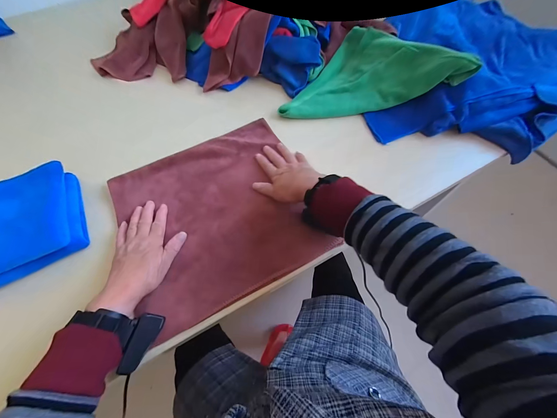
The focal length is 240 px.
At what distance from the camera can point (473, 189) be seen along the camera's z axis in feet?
4.617

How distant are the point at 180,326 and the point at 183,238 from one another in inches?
5.09

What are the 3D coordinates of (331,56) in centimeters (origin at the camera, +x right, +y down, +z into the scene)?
(13.7, -39.6, 61.5)

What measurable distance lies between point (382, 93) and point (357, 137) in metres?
0.124

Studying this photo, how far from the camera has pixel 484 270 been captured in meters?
0.186

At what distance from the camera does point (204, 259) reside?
37.3 cm

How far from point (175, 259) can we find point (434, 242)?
0.345 m

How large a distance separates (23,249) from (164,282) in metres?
0.213

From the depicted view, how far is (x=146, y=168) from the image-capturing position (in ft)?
1.537

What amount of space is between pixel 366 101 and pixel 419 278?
44.2cm

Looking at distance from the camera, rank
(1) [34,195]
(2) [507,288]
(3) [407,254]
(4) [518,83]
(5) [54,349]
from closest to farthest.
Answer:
(2) [507,288]
(3) [407,254]
(5) [54,349]
(1) [34,195]
(4) [518,83]

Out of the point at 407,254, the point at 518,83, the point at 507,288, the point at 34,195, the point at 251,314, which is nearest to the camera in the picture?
the point at 507,288

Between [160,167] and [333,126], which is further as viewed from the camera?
[333,126]

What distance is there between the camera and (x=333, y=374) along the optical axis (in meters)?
0.376

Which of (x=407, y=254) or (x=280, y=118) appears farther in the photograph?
(x=280, y=118)

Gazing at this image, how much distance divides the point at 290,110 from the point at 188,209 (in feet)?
0.994

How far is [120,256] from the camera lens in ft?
1.171

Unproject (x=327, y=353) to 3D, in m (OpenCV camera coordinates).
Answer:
(0.088, 0.264, 0.433)

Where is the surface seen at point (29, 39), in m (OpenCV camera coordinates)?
(-0.773, -0.526, 0.738)

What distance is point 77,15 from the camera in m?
0.819

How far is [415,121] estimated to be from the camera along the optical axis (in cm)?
49.1

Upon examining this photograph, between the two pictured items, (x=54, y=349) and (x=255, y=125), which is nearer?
(x=54, y=349)

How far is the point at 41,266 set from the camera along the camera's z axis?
375 mm
